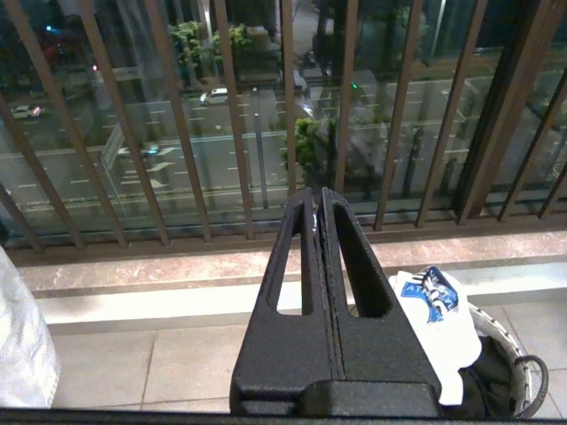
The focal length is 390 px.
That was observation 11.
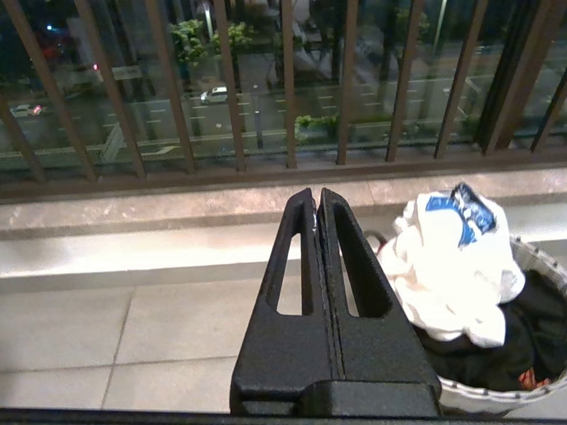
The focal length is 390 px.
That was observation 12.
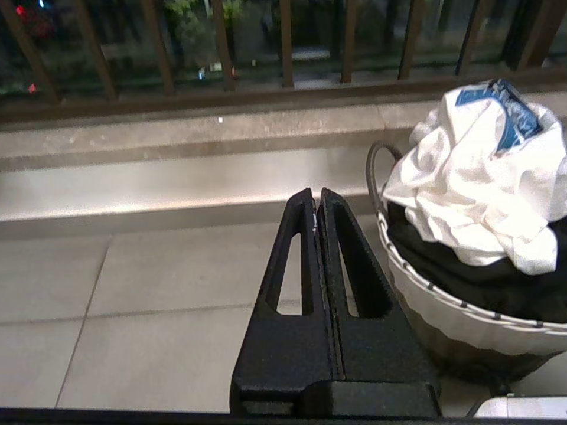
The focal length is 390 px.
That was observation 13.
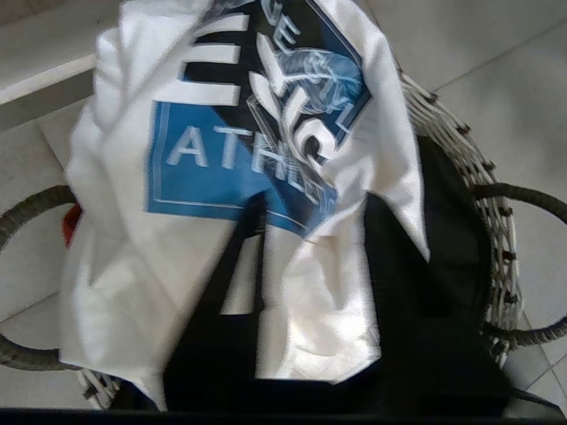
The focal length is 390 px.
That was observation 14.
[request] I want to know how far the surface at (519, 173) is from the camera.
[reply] About 0.782 m
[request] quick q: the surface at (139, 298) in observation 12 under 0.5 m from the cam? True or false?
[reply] False
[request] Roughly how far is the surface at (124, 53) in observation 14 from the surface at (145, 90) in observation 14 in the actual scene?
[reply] About 0.043 m
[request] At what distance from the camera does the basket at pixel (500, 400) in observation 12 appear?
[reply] About 0.559 m
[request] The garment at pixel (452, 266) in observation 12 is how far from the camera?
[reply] About 0.626 m
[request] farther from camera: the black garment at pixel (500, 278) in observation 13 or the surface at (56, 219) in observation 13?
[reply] The surface at (56, 219) in observation 13
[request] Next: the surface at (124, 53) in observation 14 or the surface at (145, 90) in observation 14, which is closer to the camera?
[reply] The surface at (145, 90) in observation 14
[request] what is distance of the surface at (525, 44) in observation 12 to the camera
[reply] About 0.811 m
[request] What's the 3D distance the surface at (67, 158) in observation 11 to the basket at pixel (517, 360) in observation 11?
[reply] About 1.167 m
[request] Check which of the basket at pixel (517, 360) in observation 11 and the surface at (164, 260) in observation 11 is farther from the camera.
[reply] The surface at (164, 260) in observation 11
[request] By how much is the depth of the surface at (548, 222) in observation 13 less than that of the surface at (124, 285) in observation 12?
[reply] 0.593 m
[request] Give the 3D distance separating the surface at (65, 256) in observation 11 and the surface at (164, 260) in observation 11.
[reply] About 0.302 m
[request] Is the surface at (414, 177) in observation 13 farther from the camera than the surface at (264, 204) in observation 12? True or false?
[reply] False
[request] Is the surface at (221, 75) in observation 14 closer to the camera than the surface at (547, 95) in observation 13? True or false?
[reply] True
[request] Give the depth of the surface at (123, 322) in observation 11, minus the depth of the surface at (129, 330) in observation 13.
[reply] 0.451 m
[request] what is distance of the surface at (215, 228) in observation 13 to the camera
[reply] About 1.014 m
